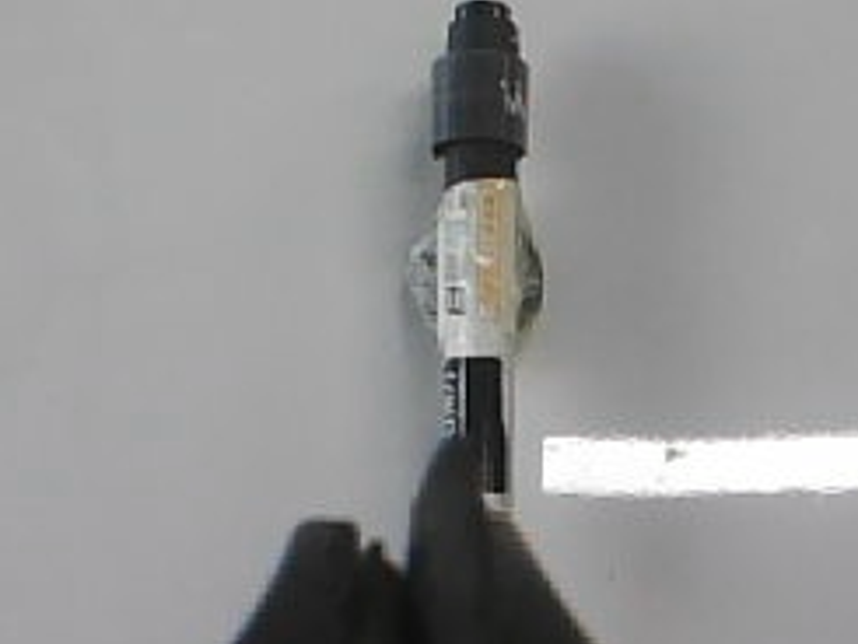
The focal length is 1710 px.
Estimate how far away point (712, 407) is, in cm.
38.0
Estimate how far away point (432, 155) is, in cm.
37.5
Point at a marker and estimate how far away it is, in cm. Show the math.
Position in the image: (485, 250)
Edges: (436, 255), (534, 255)
Span in pixels = 534 − 436 = 98 px
True span ≈ 2.2 cm
Depth = focal length × true span ÷ span in pixels = 1710 × 2.2 ÷ 98 = 38.4 cm
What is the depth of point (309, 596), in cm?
10.6
